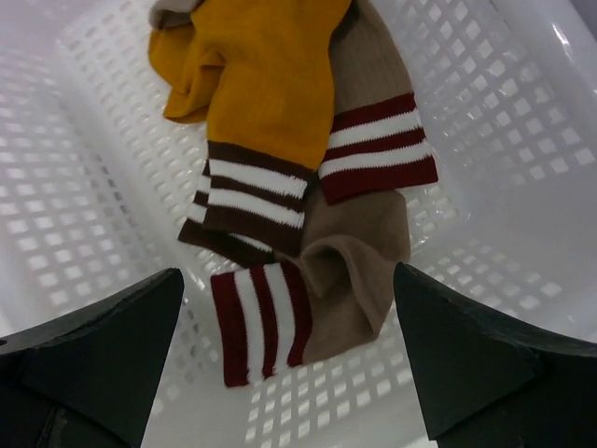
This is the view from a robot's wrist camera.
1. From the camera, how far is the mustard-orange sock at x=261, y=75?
It's roughly 8.4 inches from the lens.
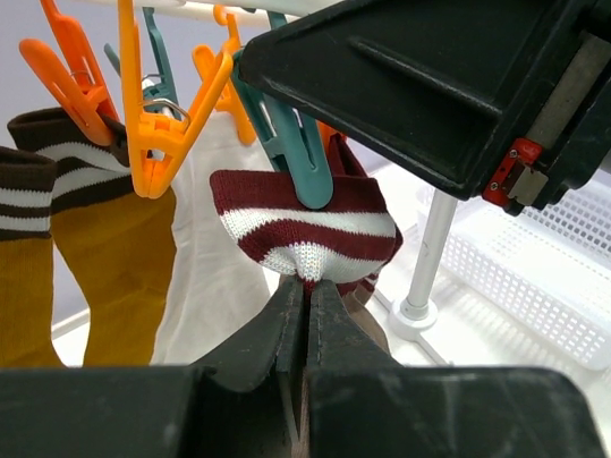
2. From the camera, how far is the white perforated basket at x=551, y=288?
It's roughly 18.8 inches from the lens.
